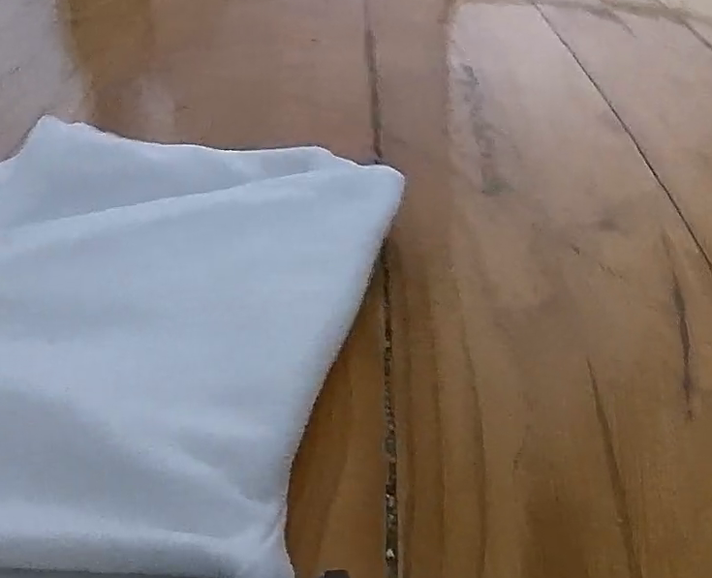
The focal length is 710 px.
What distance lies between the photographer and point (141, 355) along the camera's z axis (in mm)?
194

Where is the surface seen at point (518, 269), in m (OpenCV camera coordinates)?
(0.062, -0.009, 0.273)

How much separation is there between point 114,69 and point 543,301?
0.334m

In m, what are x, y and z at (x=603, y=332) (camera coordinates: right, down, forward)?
(0.087, 0.013, 0.245)

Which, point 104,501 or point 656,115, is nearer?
point 104,501

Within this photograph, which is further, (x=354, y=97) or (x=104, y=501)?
(x=354, y=97)

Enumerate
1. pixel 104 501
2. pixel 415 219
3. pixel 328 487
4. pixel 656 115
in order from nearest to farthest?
pixel 104 501
pixel 328 487
pixel 415 219
pixel 656 115

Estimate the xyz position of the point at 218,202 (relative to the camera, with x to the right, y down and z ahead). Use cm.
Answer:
(-4.7, -3.1, 24.9)

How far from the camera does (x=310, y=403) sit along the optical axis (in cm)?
19.6

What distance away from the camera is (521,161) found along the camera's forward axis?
338mm

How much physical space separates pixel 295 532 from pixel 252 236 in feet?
0.332

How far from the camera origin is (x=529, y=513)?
0.615 feet

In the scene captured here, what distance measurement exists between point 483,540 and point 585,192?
18.9 cm

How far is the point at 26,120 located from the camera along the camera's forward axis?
401 millimetres

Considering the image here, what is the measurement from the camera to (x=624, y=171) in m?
0.334

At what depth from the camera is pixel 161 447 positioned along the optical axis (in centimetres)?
16.4

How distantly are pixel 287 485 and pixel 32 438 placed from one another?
0.067 metres

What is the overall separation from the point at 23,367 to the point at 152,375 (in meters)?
0.039

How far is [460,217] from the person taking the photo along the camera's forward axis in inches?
11.77

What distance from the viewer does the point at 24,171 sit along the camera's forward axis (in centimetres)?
30.7

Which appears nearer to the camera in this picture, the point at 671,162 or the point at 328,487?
the point at 328,487

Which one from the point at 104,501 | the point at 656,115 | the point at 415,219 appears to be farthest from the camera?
the point at 656,115

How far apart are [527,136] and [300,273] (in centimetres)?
18.5
